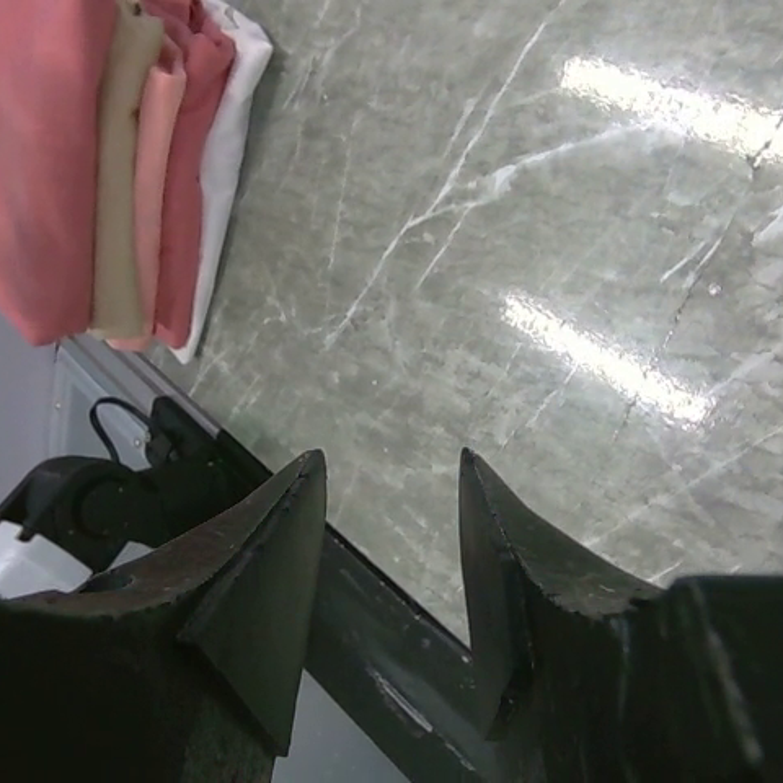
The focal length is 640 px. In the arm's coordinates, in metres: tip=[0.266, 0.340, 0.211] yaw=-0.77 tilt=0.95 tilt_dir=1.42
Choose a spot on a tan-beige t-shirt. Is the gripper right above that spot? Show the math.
Tan-beige t-shirt: pixel (123, 180)
Going straight down, the gripper lands at: (671, 377)
Offset right in the picture ≈ -0.319 m
Offset up in the picture ≈ 0.111 m
Picture right, in the arm's axes = (cos(yaw), sin(yaw)) = (cos(-0.77), sin(-0.77)) = (0.718, -0.696)
Picture up, in the arm's axes = (-sin(yaw), cos(yaw)) = (0.696, 0.718)
Move = offset right × picture right + offset up × picture up = -0.319 × (0.718, -0.696) + 0.111 × (0.696, 0.718) = (-0.152, 0.302) m
New position = tip + move = (0.266, 0.340) + (-0.152, 0.302) = (0.114, 0.642) m
Distance to move = √((-0.152)² + 0.302²) = 0.338 m
Lined up (within 0.02 m)? 0.338 ≥ 0.02, so no
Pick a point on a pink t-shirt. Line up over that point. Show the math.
Pink t-shirt: pixel (159, 163)
Going straight down, the gripper lands at: (671, 377)
Offset right in the picture ≈ -0.304 m
Offset up in the picture ≈ 0.122 m
Picture right, in the arm's axes = (cos(yaw), sin(yaw)) = (cos(-0.77), sin(-0.77)) = (0.718, -0.696)
Picture up, in the arm's axes = (-sin(yaw), cos(yaw)) = (0.696, 0.718)
Move = offset right × picture right + offset up × picture up = -0.304 × (0.718, -0.696) + 0.122 × (0.696, 0.718) = (-0.133, 0.299) m
New position = tip + move = (0.266, 0.340) + (-0.133, 0.299) = (0.133, 0.639) m
Distance to move = √((-0.133)² + 0.299²) = 0.327 m
Lined up to begin with (within 0.02 m)? 0.327 ≥ 0.02, so no
